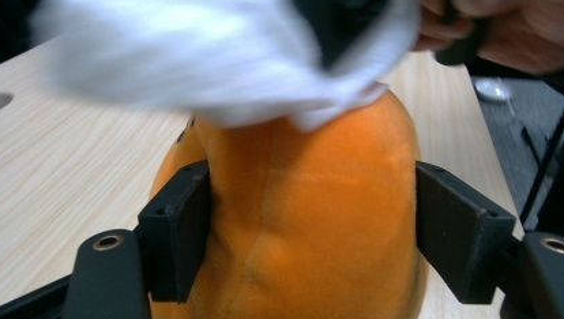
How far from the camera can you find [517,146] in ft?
3.75

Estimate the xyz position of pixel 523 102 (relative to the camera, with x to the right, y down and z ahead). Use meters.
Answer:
(1.104, -0.258, 1.334)

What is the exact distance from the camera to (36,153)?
0.868 feet

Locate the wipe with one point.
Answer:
[199, 57]

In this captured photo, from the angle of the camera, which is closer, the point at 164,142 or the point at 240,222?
the point at 240,222

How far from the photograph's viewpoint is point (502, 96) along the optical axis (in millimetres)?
1349

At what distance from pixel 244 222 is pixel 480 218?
0.171 feet

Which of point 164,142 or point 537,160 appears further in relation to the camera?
point 537,160

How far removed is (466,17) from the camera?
0.407 ft

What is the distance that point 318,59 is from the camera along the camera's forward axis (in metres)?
0.06

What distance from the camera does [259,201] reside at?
0.235ft

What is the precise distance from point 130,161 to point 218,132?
205mm

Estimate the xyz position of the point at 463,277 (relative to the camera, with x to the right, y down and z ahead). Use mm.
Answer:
(41, 26, 65)

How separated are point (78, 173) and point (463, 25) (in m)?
0.28

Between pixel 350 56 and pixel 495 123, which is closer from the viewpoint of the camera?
pixel 350 56

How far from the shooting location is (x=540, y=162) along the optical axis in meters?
1.06

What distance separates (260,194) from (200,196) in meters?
0.02

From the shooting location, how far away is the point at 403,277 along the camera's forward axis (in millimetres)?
76
